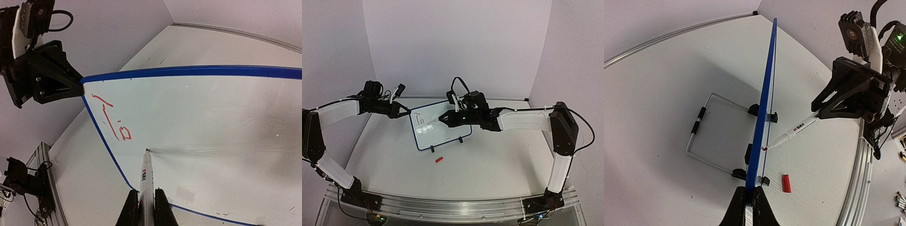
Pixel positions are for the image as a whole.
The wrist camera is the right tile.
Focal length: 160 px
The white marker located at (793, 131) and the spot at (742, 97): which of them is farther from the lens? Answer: Of the white marker located at (793, 131) and the spot at (742, 97), the one with the larger depth is the spot at (742, 97).
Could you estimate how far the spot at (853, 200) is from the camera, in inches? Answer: The range from the camera to the spot at (853, 200) is 14.0 inches.
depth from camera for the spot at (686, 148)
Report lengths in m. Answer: Seen from the camera, the spot at (686, 148) lies at a depth of 0.284 metres.
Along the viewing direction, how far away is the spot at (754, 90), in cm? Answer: In camera coordinates, the spot at (754, 90) has a depth of 43.3 centimetres.
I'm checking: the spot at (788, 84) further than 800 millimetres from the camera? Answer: no
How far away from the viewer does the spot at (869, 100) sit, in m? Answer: The depth of the spot at (869, 100) is 0.184 metres.
